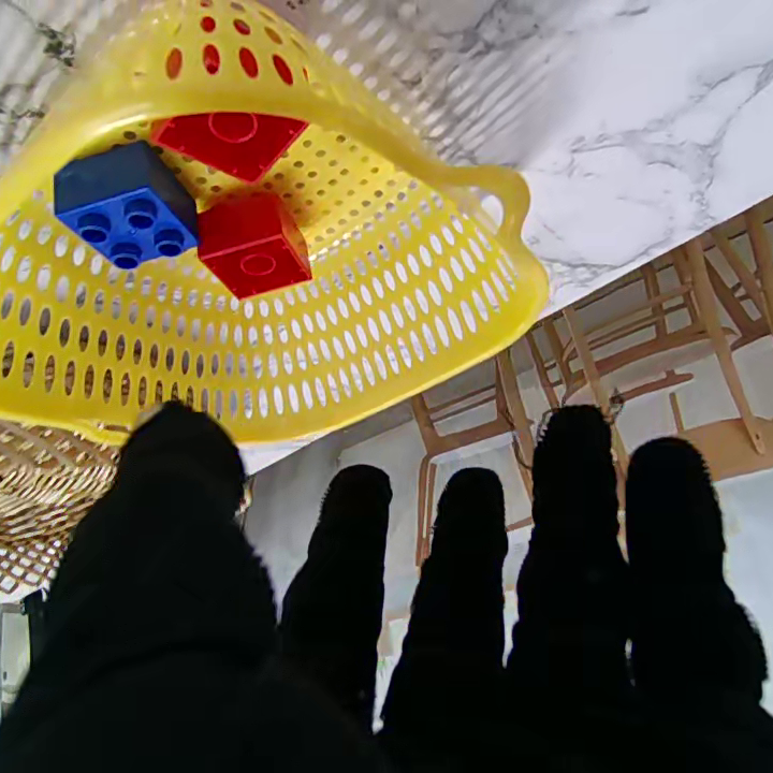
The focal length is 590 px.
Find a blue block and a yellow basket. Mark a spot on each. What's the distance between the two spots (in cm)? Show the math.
Blue block: at (124, 202), depth ≈ 17.7 cm
Yellow basket: at (56, 339), depth ≈ 20.4 cm
Offset across the image ≈ 5.4 cm
Depth offset = 20.4 − 17.7 = 2.7 cm
Total distance = √(offset across the image² + depth offset²) = √(5.4² + 2.7²) = 6.0 cm
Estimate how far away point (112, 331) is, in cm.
22.1
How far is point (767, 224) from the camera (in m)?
0.593
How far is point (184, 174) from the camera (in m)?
0.196
